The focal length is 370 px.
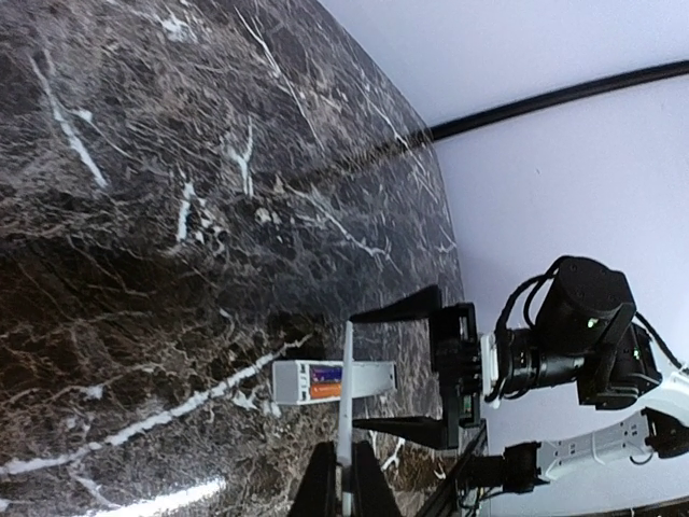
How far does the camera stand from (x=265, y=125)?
0.288 meters

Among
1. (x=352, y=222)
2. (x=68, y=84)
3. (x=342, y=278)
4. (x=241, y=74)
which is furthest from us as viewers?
(x=352, y=222)

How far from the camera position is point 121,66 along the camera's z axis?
0.576 ft

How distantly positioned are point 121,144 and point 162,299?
0.089 m

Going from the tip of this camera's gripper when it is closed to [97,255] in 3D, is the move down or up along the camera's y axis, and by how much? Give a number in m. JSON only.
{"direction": "up", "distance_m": 0.056}

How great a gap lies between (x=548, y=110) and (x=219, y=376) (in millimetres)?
947

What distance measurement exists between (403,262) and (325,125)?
20.7 cm

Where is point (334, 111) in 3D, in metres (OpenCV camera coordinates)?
(-0.001, -0.172, 0.406)

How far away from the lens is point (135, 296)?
16.8 cm

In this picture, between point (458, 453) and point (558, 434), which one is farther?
point (558, 434)

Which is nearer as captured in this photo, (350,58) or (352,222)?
(352,222)

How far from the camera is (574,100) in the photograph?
738 millimetres

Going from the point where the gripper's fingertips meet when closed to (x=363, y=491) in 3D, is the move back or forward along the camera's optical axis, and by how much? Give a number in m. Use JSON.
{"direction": "back", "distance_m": 0.026}

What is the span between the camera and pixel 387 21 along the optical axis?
0.539 meters

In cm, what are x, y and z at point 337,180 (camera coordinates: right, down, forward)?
(0.2, -8.2, 37.6)

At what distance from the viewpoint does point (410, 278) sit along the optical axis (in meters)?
0.498

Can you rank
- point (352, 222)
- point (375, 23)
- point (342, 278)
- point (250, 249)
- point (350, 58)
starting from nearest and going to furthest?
point (250, 249)
point (342, 278)
point (352, 222)
point (350, 58)
point (375, 23)

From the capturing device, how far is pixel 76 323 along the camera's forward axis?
137mm

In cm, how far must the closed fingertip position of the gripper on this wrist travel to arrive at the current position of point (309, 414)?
18.2

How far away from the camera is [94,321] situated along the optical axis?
145 millimetres

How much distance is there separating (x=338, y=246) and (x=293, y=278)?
80 millimetres

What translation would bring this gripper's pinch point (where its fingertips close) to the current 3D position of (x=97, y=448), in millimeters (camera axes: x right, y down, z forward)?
(-111, 32, 37)

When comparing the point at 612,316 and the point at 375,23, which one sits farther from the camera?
the point at 375,23

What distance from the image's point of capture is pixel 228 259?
0.229 meters

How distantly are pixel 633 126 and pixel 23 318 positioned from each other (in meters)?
1.060

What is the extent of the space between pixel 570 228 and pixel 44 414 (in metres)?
0.903

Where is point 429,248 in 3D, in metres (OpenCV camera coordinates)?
(0.155, -0.019, 0.600)
